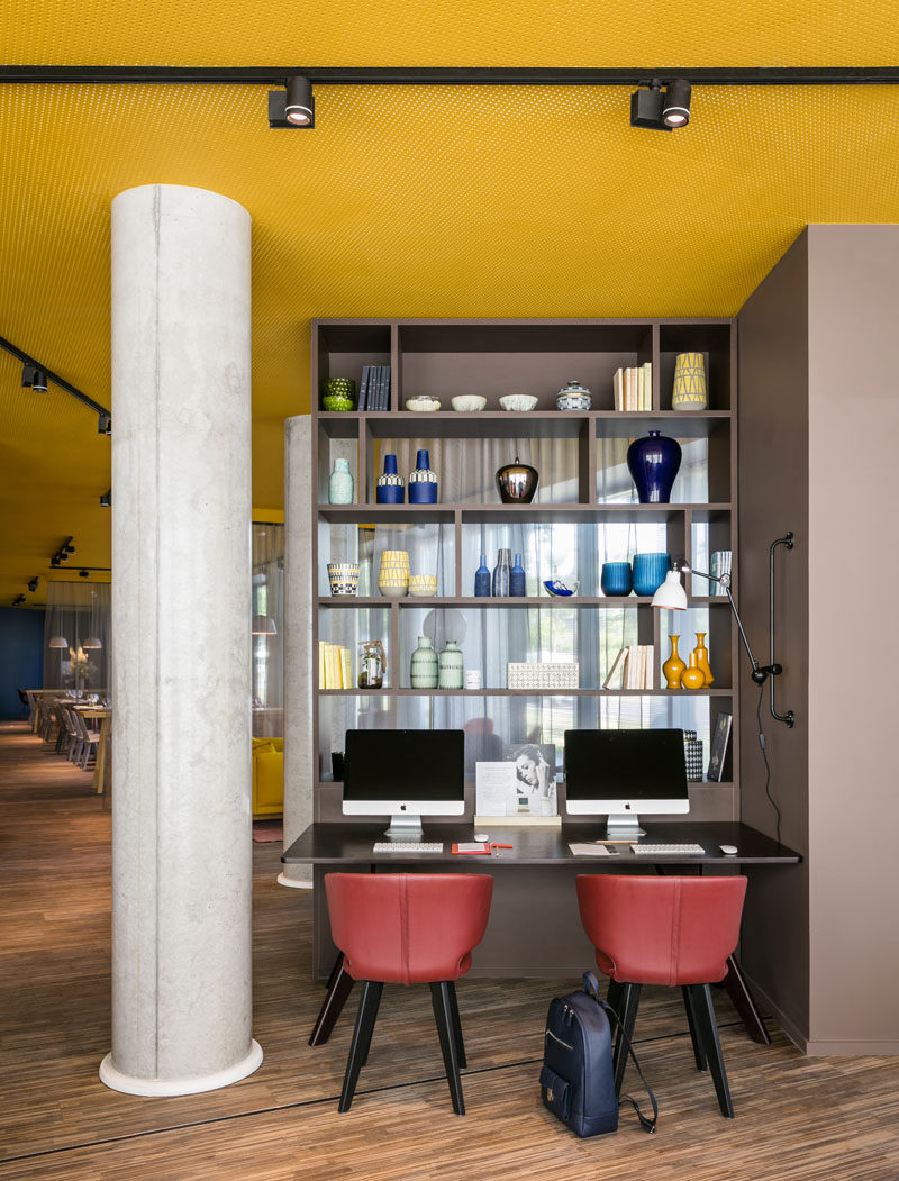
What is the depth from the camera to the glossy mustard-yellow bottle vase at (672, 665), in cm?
489.1
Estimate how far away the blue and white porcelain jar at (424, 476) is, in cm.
488.3
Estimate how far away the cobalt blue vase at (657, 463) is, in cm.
489.5
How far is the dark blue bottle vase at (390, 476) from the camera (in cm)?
490.6
